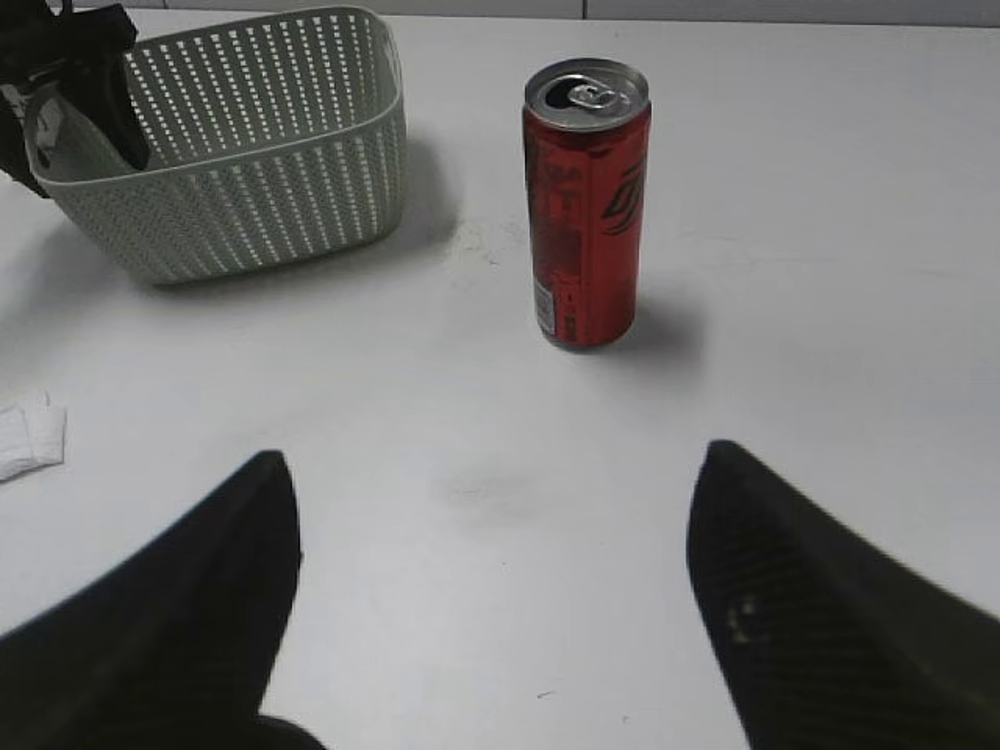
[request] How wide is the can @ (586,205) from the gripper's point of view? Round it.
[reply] Something like 5 cm.
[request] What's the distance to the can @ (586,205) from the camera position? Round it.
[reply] That's 32 cm.
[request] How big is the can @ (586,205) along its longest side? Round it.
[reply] Somewhere around 14 cm.
